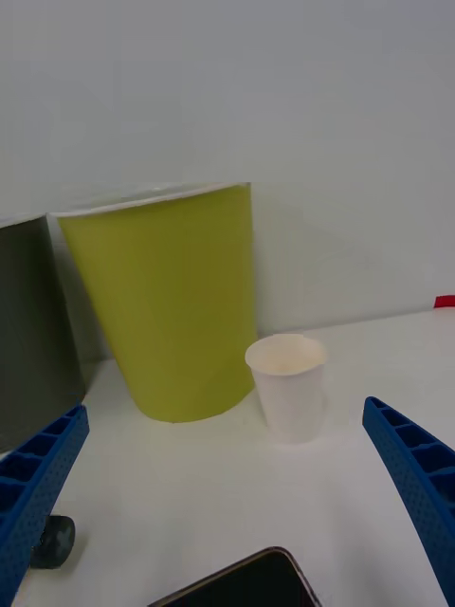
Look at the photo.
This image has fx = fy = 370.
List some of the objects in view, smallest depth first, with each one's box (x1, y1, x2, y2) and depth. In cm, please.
1. black smartphone: [149, 547, 321, 607]; 19.7 cm
2. black plastic object: [30, 515, 75, 569]; 24.0 cm
3. yellow-green paper cup: [55, 184, 257, 422]; 32.4 cm
4. small white paper cup: [246, 334, 327, 443]; 35.1 cm
5. black plastic object: [0, 216, 85, 452]; 39.8 cm

